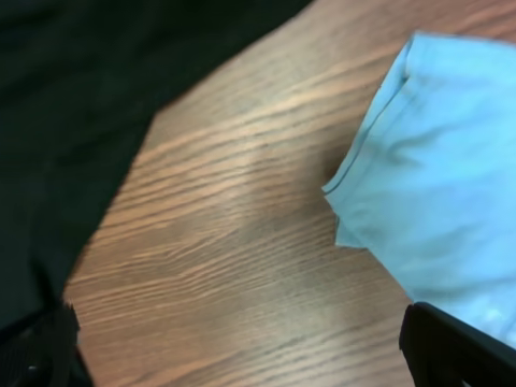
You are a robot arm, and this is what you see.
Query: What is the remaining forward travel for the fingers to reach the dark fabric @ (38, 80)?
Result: 19.1 centimetres.
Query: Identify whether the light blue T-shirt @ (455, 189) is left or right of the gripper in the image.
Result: Right.
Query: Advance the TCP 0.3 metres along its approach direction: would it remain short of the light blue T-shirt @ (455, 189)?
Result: No.
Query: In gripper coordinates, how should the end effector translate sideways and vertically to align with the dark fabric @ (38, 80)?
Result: Left 14.8 centimetres / up 4.1 centimetres.
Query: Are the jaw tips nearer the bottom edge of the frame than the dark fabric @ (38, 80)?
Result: Yes.
